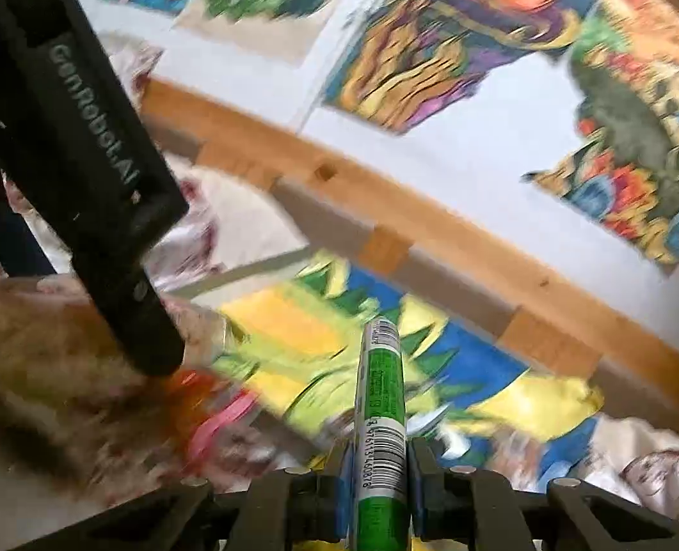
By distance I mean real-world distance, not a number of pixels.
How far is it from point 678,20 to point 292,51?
556 millimetres

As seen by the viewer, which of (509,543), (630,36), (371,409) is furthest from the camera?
(630,36)

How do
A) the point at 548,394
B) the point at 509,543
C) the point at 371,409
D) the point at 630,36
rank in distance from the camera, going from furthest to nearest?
the point at 630,36, the point at 548,394, the point at 371,409, the point at 509,543

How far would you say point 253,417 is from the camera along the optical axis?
279 mm

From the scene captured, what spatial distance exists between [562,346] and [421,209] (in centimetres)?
22.4

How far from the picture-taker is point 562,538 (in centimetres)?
6.8

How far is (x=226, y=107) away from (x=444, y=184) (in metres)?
0.302

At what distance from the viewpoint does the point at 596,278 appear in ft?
1.789

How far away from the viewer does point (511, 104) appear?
564mm

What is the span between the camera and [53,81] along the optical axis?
7.7 centimetres

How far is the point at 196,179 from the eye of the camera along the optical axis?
0.543 meters

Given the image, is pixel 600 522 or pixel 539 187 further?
pixel 539 187

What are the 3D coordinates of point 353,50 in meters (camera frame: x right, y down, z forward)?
(0.014, -0.311, 0.610)

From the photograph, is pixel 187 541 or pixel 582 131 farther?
pixel 582 131

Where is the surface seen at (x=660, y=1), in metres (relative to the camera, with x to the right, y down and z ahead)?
(0.435, -0.413, 0.486)

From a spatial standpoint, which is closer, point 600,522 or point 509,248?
point 600,522

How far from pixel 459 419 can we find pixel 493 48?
47.1 centimetres

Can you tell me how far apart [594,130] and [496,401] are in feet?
1.222

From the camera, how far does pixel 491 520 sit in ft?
0.228

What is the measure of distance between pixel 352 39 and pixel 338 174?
0.706 ft

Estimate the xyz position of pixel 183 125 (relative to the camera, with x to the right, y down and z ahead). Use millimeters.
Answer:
(-215, -210, 616)

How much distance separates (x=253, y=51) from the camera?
65.2 centimetres

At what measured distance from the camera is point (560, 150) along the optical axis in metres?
0.550
